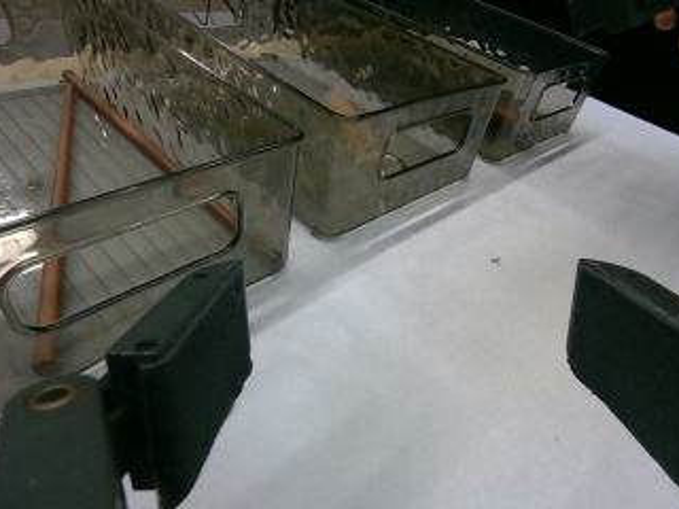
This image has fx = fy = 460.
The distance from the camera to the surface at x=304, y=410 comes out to 7.3 inches.
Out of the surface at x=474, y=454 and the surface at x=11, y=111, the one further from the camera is the surface at x=11, y=111.
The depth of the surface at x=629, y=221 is 13.1 inches.
